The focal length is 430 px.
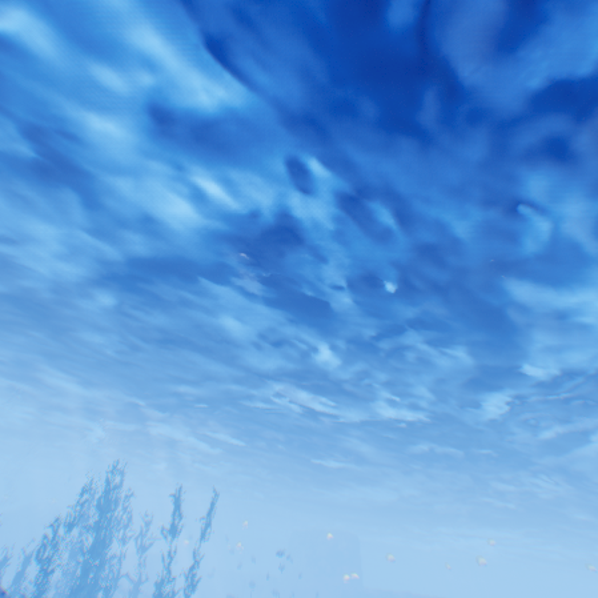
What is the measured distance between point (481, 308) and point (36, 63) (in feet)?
41.9

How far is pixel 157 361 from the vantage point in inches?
790

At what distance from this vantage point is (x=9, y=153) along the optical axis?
9.75m

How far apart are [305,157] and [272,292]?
5592 millimetres

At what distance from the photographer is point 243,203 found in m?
10.4

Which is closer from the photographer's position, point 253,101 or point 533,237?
point 253,101

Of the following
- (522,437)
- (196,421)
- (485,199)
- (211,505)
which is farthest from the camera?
(196,421)

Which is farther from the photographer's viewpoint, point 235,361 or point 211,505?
point 211,505

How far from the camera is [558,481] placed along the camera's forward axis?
27301 mm

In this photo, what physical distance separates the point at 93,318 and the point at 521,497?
30551mm

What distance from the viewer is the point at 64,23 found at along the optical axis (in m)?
6.91

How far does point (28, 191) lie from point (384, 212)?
31.0 feet

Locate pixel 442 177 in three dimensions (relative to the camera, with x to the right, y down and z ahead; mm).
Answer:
(3019, -2606, 9060)

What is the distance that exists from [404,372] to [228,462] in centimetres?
2473

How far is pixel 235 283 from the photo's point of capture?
13.5 meters

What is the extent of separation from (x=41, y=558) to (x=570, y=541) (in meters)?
45.6

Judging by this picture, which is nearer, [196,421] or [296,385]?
[296,385]

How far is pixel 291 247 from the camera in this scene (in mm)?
11621

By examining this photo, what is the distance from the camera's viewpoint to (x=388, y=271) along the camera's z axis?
39.5ft

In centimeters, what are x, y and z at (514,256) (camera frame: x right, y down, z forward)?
(530, -112, 1093)

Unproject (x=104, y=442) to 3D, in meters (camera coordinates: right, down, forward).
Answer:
(-17.40, 12.61, 38.15)

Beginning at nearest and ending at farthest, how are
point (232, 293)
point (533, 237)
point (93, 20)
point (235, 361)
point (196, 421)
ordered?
point (93, 20) → point (533, 237) → point (232, 293) → point (235, 361) → point (196, 421)

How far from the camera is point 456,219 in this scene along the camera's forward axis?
10.1m
